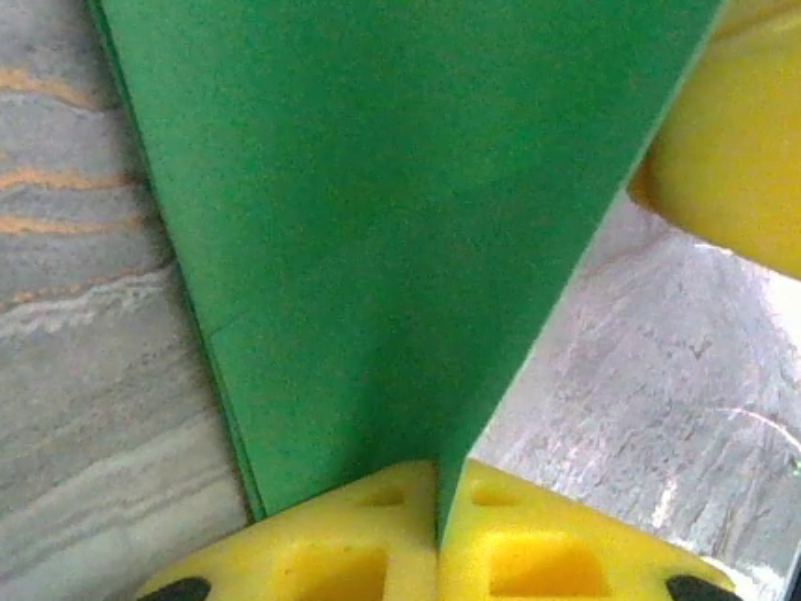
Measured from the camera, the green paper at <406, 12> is 7.7 cm away.
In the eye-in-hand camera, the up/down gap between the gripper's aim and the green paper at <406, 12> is 5.9 cm up.
